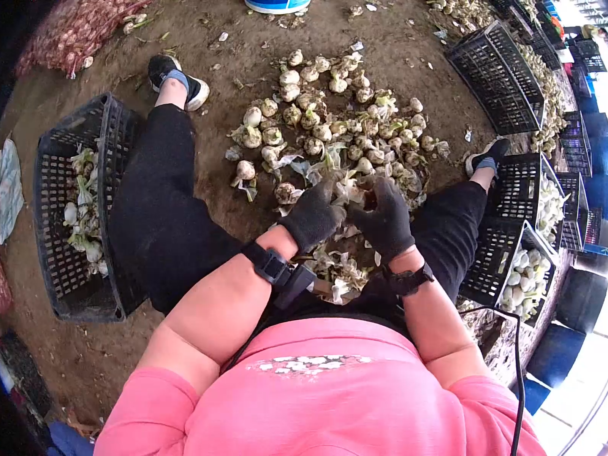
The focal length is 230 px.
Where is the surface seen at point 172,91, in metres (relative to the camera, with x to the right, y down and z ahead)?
(-0.297, -0.297, 0.388)

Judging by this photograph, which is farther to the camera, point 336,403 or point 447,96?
point 447,96

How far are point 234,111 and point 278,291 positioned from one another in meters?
0.455

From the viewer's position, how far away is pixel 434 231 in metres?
0.486

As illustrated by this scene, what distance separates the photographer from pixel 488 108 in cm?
61.2

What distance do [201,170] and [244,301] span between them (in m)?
0.390

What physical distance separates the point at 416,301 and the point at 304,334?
172mm

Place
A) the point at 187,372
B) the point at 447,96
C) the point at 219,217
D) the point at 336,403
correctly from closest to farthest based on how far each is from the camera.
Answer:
the point at 336,403 → the point at 187,372 → the point at 219,217 → the point at 447,96

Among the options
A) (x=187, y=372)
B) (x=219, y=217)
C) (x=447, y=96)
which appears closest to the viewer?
(x=187, y=372)

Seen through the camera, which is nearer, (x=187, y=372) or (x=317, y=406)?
(x=317, y=406)

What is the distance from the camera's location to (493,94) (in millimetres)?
549

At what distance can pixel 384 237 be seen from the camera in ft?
1.073

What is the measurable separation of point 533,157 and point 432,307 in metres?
0.774

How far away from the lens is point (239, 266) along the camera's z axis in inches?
10.89

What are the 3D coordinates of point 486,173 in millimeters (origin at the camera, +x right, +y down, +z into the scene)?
(573, -183, 563)

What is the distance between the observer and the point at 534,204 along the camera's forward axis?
47.4 cm

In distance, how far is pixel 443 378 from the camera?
0.204m

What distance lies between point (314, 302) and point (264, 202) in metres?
0.288

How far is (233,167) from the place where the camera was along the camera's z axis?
1.771 feet

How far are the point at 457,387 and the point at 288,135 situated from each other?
596 mm

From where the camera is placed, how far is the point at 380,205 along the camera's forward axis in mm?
324

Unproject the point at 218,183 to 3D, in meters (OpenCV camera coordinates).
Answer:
(-0.210, -0.108, 0.536)
